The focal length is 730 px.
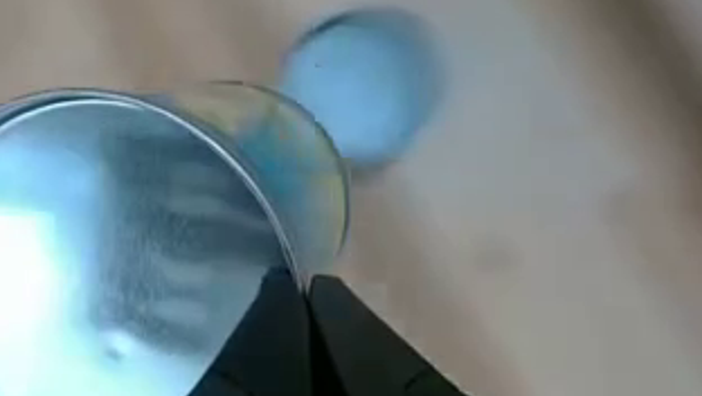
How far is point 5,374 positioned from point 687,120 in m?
0.309

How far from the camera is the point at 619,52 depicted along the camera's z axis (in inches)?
13.57

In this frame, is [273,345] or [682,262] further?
[682,262]

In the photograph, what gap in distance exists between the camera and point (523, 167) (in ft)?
1.116

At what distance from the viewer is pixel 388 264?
0.334 m

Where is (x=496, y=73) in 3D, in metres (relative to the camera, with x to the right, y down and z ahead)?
(0.062, -0.055, 0.341)

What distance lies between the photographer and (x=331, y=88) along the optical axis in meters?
0.306

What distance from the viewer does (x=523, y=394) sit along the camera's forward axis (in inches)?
13.24

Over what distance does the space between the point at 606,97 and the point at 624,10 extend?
3.9 cm

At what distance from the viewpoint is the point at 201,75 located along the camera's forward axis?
33.1cm

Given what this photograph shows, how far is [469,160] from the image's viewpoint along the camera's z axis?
339mm

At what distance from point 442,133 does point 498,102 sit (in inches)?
1.10

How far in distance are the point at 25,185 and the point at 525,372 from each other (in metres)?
0.264

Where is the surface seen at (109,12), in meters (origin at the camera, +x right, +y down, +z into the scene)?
(-0.113, -0.087, 0.329)

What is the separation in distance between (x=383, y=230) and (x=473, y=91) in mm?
73

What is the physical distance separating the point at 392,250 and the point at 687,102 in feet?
0.461

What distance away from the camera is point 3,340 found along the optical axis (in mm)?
120

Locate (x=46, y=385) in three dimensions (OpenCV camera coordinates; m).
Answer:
(-0.053, 0.033, 0.121)

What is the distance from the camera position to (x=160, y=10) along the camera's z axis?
0.331m

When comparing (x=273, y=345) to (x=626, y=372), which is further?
(x=626, y=372)

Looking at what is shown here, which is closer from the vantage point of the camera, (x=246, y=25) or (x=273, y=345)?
(x=273, y=345)
